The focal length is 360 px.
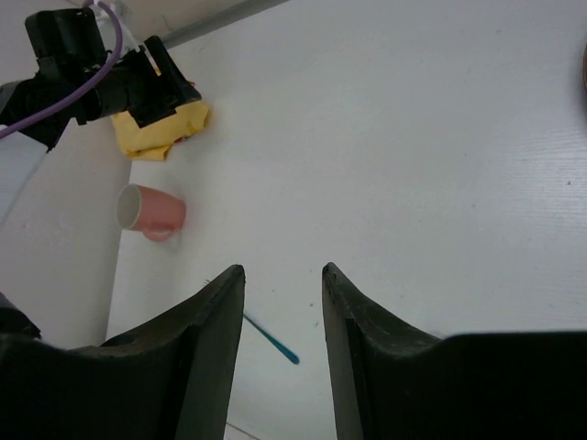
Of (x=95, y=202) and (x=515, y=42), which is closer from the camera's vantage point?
(x=515, y=42)

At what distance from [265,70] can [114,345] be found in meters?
0.615

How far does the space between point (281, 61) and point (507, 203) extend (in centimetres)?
41.1

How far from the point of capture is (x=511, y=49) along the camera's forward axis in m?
0.393

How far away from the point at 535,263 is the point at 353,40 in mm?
375

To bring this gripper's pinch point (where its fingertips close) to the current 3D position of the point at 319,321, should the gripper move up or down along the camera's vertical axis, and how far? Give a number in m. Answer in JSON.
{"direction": "down", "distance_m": 0.114}

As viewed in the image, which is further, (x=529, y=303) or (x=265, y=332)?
(x=265, y=332)

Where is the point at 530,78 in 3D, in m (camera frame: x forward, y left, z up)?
(0.378, -0.248, 0.153)

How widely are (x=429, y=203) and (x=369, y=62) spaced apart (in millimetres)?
219

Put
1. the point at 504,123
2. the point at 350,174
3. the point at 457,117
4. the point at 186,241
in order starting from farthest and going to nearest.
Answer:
1. the point at 186,241
2. the point at 350,174
3. the point at 457,117
4. the point at 504,123

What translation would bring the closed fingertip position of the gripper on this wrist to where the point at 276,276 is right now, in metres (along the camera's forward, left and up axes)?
(0.393, 0.023, -0.061)

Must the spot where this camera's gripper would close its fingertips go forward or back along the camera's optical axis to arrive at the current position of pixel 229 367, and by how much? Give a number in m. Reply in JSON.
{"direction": "back", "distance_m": 0.036}

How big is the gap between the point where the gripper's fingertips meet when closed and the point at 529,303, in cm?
31.8

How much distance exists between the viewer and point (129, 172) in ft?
2.763

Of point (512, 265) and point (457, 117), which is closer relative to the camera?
point (512, 265)

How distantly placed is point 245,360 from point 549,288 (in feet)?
1.359

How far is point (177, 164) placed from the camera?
725 mm

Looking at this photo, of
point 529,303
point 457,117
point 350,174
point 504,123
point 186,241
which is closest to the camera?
point 529,303

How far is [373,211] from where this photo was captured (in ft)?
1.521

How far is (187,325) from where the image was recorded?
8.3 centimetres

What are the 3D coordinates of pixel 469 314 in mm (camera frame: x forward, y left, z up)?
(383, -185, -98)

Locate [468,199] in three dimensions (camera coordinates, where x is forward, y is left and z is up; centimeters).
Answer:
(39.9, -19.1, 2.6)

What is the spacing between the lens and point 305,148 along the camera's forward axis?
542 millimetres

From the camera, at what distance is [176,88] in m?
0.518

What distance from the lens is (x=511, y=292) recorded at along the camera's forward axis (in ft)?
1.194

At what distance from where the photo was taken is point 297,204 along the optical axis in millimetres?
536

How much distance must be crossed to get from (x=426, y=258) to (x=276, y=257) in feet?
0.726
